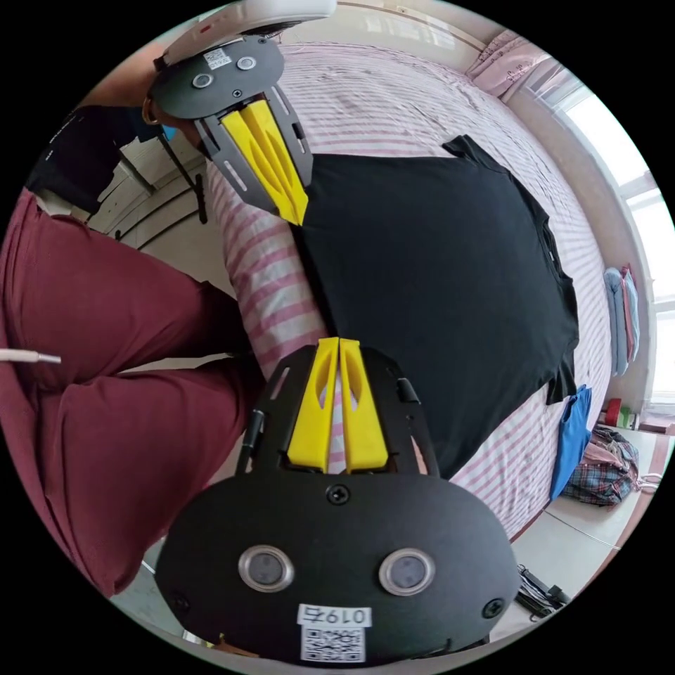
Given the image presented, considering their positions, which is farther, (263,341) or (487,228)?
(487,228)

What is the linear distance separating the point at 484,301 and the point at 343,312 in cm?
23.3

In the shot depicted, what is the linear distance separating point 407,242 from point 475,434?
0.309 meters

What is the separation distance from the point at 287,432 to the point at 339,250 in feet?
0.720

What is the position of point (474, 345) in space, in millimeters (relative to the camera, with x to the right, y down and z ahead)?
(202, 4, 255)

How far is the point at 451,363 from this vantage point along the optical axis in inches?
9.71

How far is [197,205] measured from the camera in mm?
724

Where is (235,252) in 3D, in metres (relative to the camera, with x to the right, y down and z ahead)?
(-0.148, -0.126, 0.238)

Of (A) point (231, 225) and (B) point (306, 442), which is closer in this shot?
(B) point (306, 442)

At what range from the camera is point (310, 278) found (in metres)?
0.225

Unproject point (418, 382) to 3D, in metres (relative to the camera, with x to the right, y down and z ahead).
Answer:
(0.099, 0.051, 0.237)

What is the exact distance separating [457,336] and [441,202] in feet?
0.745

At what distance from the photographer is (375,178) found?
0.794 ft

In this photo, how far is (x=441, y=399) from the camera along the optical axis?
9.51 inches

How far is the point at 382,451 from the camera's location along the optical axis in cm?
6.1

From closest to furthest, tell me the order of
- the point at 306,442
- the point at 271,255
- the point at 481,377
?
the point at 306,442, the point at 271,255, the point at 481,377

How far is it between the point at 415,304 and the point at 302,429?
8.71 inches

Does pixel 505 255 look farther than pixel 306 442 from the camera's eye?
Yes

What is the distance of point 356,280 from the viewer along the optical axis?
229 millimetres

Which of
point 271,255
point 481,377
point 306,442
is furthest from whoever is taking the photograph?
point 481,377

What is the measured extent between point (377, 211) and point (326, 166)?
0.115 m

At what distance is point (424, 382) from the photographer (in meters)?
0.239

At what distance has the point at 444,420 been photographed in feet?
0.789
